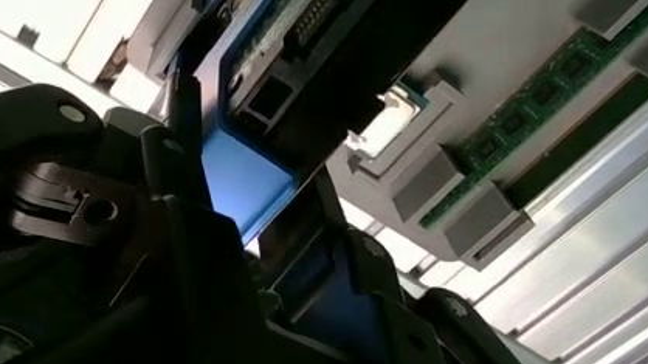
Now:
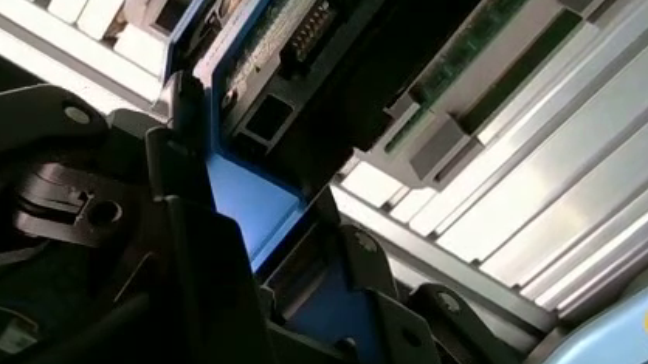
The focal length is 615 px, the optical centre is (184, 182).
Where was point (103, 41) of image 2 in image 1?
[96, 83]
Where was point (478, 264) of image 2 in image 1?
[516, 334]
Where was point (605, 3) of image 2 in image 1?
out of view
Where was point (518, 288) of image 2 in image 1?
[560, 362]
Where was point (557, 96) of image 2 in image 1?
[617, 157]
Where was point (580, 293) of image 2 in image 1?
out of view
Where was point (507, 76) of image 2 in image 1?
[564, 136]
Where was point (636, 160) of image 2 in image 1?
out of view
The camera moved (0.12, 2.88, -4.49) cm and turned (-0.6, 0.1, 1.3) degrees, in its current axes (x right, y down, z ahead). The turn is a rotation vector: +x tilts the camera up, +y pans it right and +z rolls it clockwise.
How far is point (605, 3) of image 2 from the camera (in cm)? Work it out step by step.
Same point in image 1: out of view, so can't triangulate
Estimated depth ≈ 29.1 cm
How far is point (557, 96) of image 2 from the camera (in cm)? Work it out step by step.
Same point in image 1: (617, 157)
Lens distortion: too large to triangulate
Estimated depth ≈ 34.4 cm
